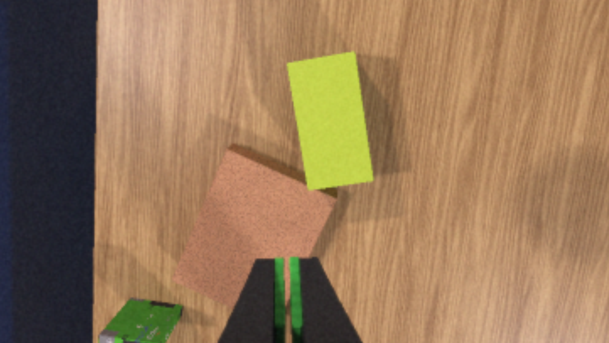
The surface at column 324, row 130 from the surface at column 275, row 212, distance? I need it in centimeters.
9.2 cm
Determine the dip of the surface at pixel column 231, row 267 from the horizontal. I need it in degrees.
0 degrees
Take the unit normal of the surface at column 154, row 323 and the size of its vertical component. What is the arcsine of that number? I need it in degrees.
0 degrees
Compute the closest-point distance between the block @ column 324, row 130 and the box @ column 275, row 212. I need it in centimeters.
0.7 cm
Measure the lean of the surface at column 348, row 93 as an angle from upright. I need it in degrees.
90 degrees
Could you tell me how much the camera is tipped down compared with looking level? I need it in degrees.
78 degrees
